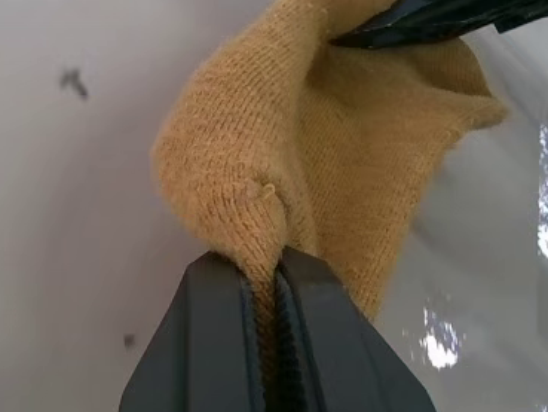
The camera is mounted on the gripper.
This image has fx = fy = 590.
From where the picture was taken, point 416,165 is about 16.3 centimetres away.
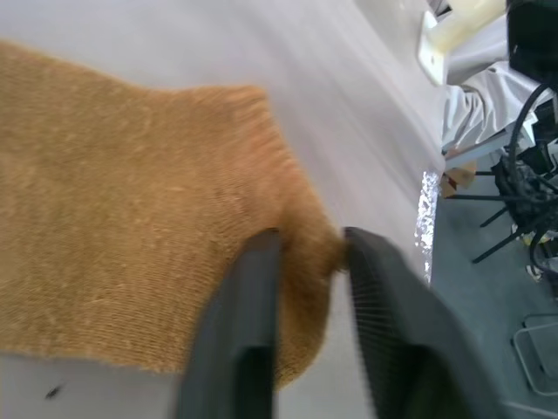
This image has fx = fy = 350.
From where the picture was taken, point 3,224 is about 7.1 centimetres away.
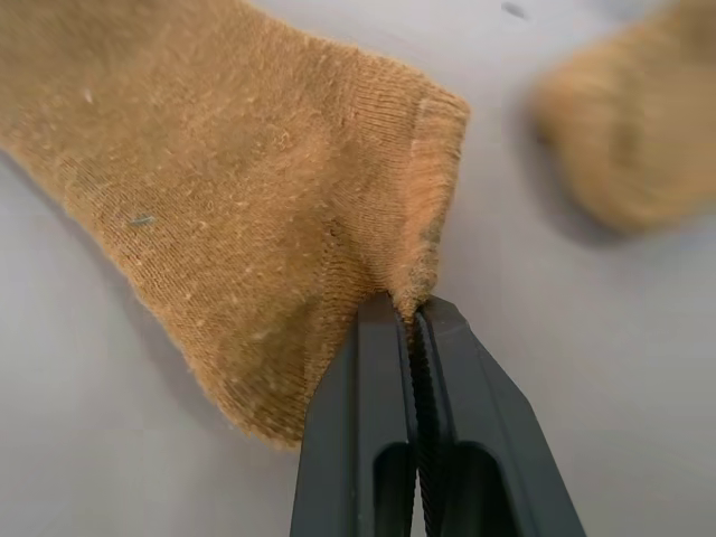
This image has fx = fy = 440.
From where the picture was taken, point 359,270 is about 9.7 centimetres away.
